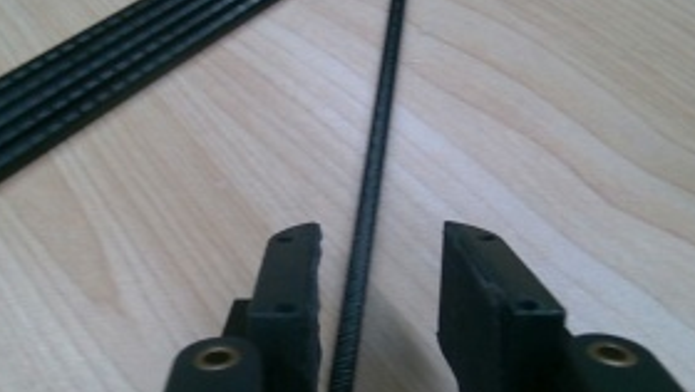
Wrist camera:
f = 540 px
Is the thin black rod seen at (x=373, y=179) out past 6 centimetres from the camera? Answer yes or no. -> Yes
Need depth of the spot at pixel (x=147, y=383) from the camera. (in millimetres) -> About 113 millimetres
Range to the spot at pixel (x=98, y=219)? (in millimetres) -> About 131 millimetres
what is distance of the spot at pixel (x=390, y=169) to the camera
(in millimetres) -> About 139 millimetres
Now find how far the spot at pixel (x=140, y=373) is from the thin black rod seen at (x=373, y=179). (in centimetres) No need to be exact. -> About 7 centimetres
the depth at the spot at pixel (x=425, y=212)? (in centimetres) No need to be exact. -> About 13 centimetres
